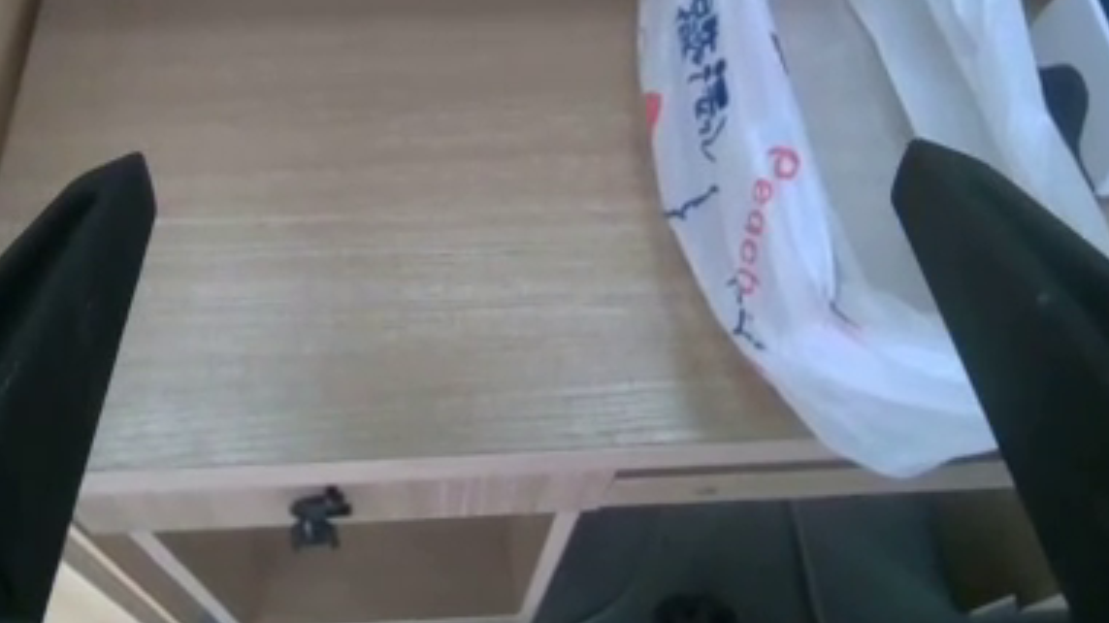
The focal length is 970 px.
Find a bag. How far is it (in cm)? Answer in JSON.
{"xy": [833, 45], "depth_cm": 55.9}
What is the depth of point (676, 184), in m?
0.47
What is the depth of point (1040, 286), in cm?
10.4
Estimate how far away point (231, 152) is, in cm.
51.9
